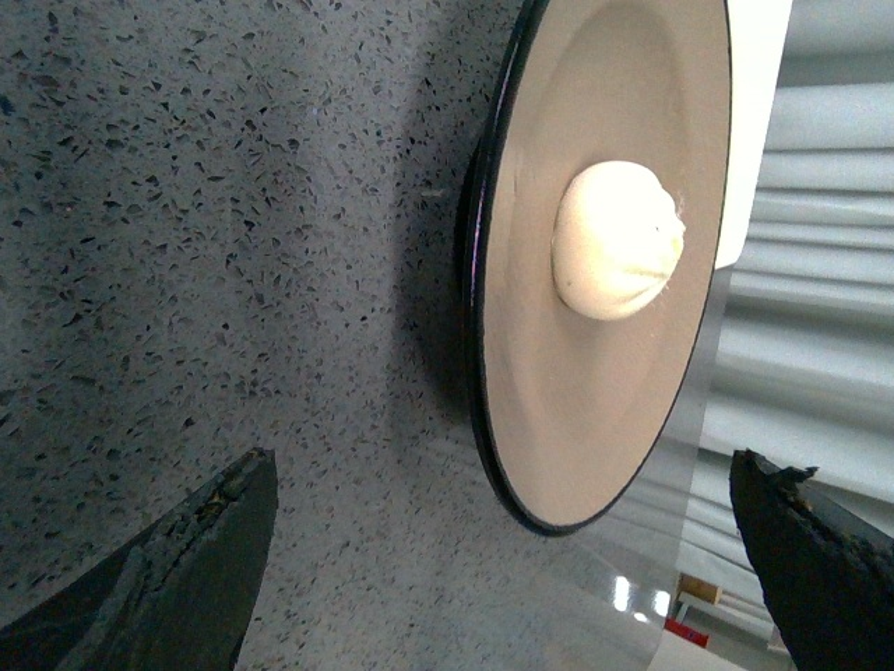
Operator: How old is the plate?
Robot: I can't tell the plate's age from a photo.
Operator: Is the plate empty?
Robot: No, there is a round, pale bun-like item on it.
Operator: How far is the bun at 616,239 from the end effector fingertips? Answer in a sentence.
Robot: Right now, the bun at 616,239 is 113 millimetres from the gripper tips.
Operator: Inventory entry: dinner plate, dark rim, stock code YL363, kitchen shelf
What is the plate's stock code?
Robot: YL363
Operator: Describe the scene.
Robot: A dark-rimmed plate with a round, pale bun-like item on it sits on a speckled grey surface. Behind it are pale, ridged folds that look like a curtain, and two black gripper fingers reach in from the edge of the view.
